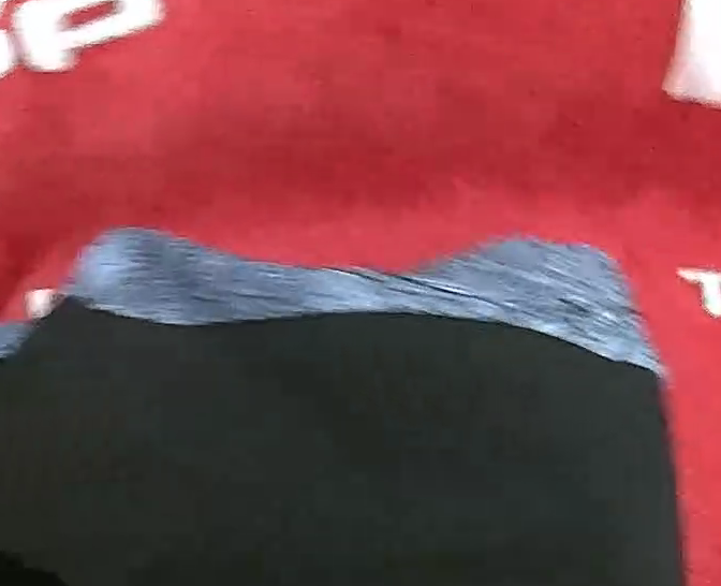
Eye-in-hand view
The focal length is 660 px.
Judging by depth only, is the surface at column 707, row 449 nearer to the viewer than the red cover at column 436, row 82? Yes.
